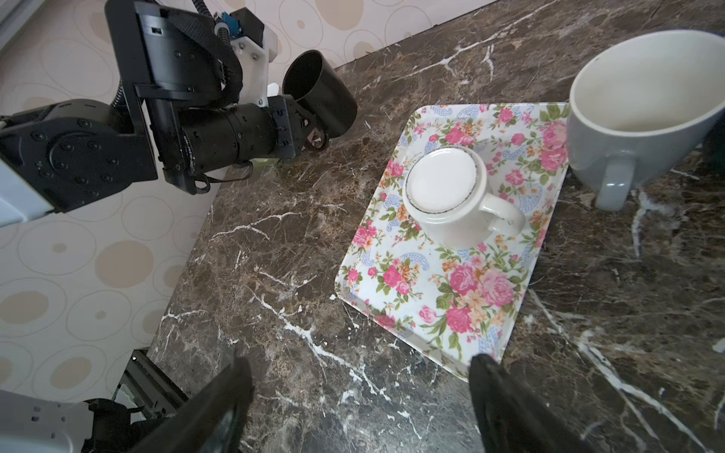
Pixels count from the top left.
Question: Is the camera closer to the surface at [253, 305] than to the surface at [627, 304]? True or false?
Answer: False

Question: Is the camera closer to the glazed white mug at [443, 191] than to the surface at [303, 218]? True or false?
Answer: True

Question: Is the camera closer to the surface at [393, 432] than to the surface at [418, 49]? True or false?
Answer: True

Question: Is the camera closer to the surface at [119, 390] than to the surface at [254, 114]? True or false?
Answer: False

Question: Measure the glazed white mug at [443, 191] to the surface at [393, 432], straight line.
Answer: Best guess: 23.6 cm.

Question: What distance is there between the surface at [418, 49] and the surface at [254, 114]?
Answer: Roughly 35.1 cm.

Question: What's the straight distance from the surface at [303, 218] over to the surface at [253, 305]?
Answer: About 17.0 cm apart.

